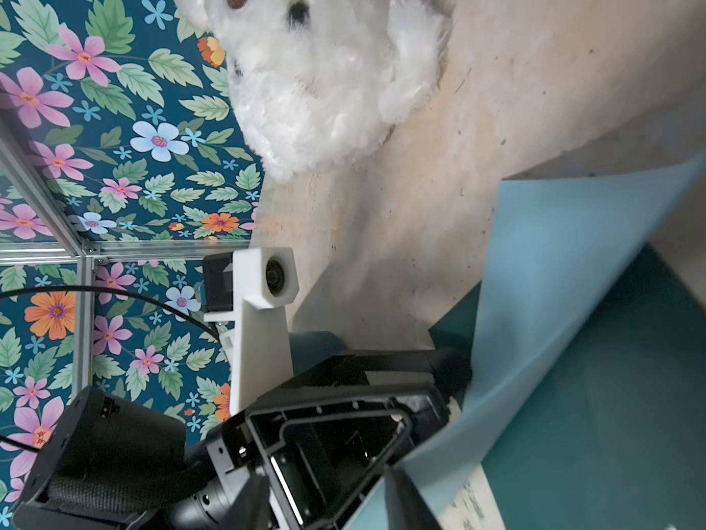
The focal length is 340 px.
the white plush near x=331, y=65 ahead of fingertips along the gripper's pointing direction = 14.6 cm
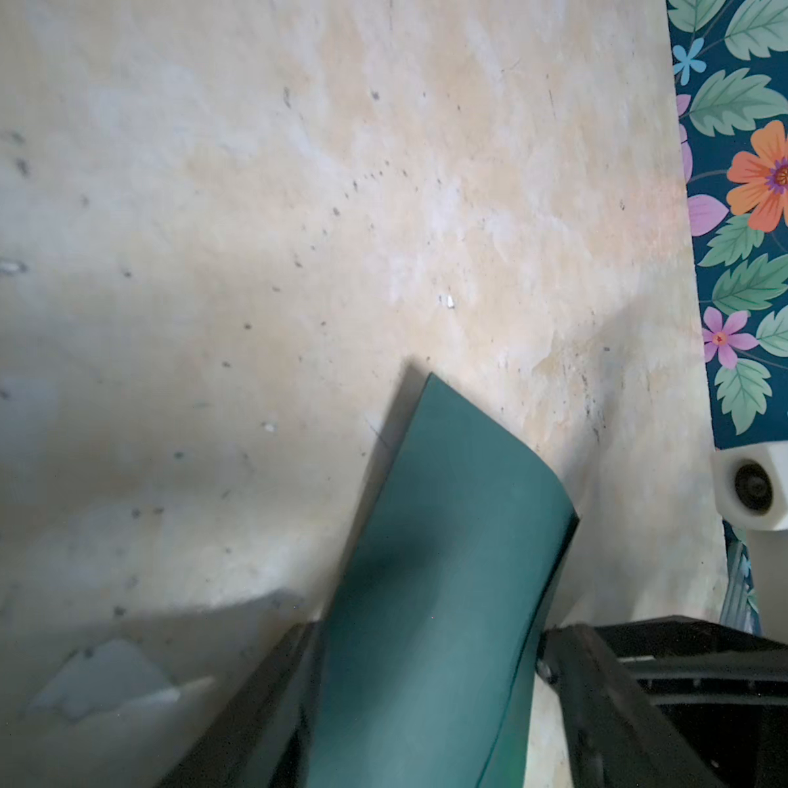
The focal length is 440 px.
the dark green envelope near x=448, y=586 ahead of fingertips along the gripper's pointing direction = 2.1 cm
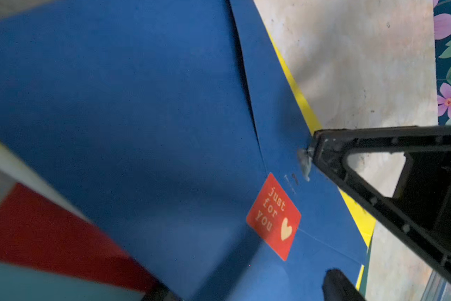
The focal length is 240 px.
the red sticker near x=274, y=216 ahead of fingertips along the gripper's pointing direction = 3.6 cm
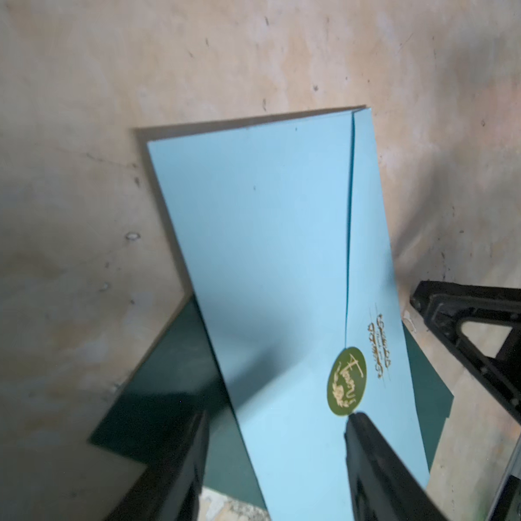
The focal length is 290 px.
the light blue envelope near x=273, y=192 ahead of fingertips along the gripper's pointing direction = 4.4 cm
